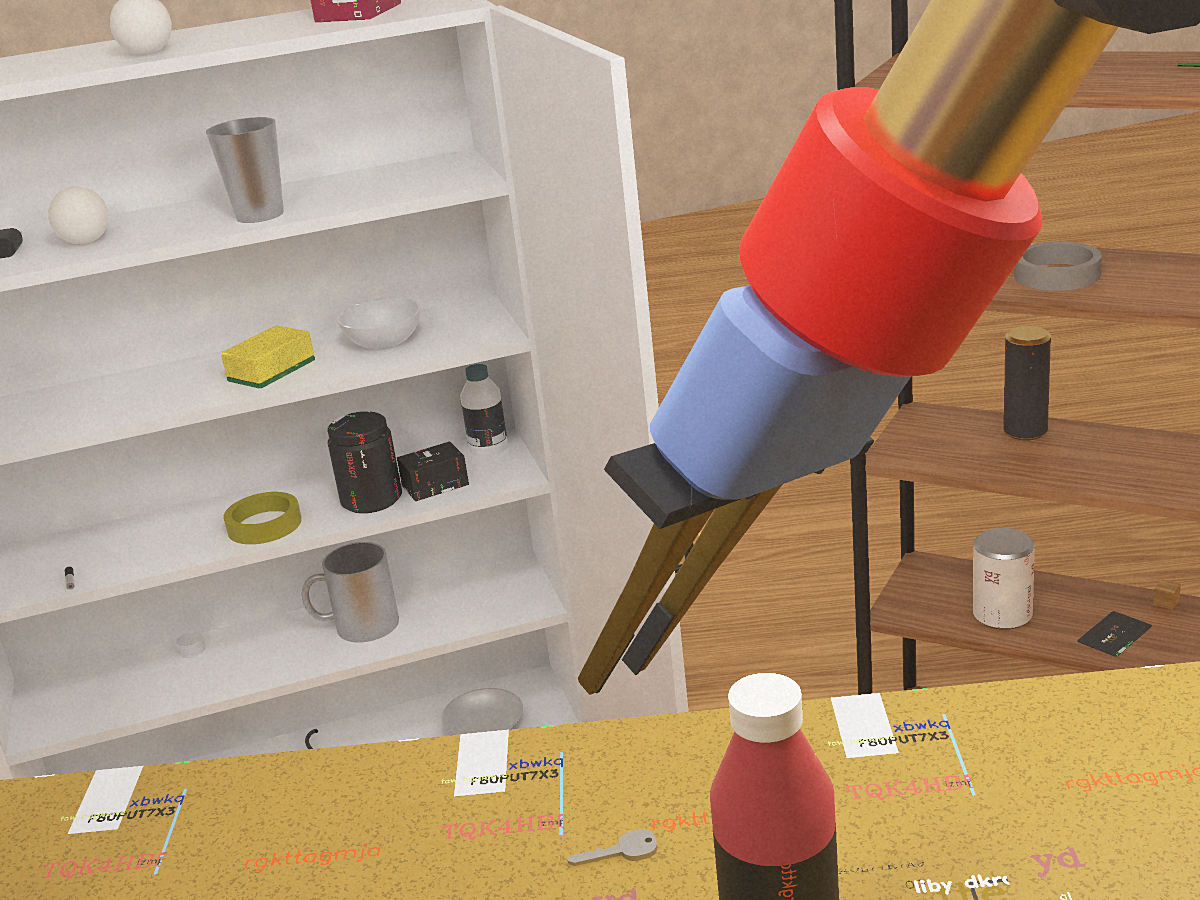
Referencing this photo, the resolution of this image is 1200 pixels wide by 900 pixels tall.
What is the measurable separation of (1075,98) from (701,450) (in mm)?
1240

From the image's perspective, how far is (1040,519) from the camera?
8.373 ft

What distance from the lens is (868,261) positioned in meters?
0.36

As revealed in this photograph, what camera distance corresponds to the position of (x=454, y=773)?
2.793ft

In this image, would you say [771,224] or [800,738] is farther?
[800,738]

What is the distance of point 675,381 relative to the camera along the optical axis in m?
0.40

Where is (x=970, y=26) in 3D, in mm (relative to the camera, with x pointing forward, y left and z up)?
(335, -85, 97)

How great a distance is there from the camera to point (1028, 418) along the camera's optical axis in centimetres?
179.4

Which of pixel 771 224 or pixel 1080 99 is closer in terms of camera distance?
pixel 771 224

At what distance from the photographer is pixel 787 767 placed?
1.984 feet

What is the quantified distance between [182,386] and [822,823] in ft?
4.58

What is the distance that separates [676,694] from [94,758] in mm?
953

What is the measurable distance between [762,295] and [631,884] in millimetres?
462

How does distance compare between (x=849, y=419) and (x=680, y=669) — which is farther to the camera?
(x=680, y=669)

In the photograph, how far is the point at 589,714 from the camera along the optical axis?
6.890ft

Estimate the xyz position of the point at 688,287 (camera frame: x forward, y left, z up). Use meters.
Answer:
(3.749, -0.226, 0.415)

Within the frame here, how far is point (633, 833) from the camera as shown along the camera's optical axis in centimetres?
78.5
